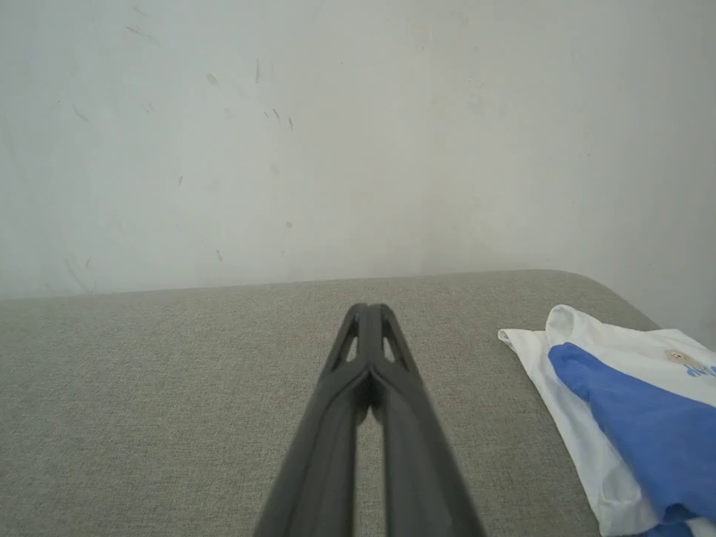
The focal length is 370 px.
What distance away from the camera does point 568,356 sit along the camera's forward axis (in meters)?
0.27

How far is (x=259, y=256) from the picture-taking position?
0.62m

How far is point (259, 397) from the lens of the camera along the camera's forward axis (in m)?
0.29

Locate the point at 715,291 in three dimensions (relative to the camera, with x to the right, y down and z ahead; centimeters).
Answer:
(68.1, 4.3, 65.6)

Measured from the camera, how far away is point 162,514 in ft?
0.70

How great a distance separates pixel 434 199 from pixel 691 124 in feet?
1.31

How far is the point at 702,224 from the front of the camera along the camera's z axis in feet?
1.94

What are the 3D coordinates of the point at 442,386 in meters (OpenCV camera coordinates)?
(0.067, 0.095, 0.292)

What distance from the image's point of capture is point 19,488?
229mm

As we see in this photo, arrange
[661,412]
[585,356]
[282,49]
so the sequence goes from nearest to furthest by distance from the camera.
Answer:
[661,412] → [585,356] → [282,49]

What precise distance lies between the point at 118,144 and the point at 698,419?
69.4cm

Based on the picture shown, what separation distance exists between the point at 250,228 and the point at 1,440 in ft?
1.30

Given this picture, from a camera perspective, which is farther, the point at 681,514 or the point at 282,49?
the point at 282,49

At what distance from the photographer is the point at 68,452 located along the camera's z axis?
0.25 meters

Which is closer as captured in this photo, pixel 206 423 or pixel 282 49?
pixel 206 423

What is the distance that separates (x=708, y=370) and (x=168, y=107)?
65.7cm

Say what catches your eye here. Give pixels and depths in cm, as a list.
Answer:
- garment [671,417]: 20.6 cm

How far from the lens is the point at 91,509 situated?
21.7 cm
